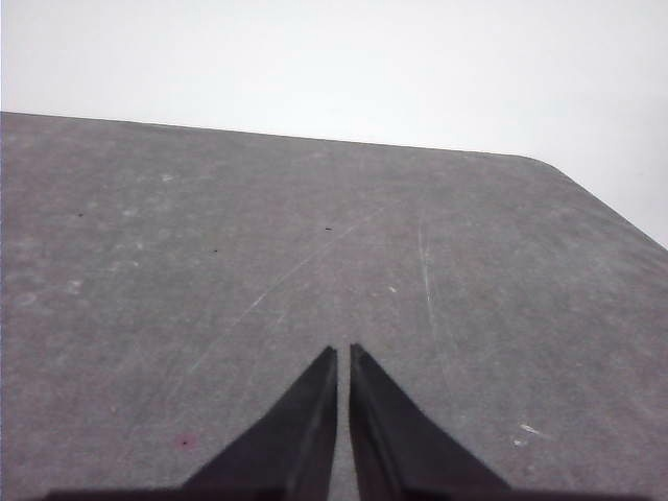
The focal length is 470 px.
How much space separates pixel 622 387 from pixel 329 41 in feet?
1.74

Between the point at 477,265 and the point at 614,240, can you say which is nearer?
the point at 477,265

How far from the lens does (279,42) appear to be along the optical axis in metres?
0.63

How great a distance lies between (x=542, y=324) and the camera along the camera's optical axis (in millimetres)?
369

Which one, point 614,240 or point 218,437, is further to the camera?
point 614,240

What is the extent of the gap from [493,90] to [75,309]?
603 millimetres

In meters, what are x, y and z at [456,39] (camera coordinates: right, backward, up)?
(0.154, -0.645, 0.286)

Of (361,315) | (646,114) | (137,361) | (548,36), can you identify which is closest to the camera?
(137,361)

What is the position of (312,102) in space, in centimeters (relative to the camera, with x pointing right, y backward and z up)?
(-4.3, -67.5, 20.9)

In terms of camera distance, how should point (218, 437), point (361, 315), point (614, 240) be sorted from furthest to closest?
point (614, 240), point (361, 315), point (218, 437)

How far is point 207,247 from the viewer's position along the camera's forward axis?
0.41m

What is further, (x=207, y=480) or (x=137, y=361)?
(x=137, y=361)

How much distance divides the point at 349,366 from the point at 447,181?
15.08 inches

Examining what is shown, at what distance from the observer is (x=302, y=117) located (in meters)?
0.68

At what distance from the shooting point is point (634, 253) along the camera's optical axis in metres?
0.50

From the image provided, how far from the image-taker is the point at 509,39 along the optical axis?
65.0 centimetres

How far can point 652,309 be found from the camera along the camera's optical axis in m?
0.41

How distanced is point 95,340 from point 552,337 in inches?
12.47

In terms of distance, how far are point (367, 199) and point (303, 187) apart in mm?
76

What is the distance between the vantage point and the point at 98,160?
53.7 centimetres

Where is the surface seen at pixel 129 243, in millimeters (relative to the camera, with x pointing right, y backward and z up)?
(-178, -396, 5)

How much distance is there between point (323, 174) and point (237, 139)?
6.07 inches

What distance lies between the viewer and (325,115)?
2.248 feet
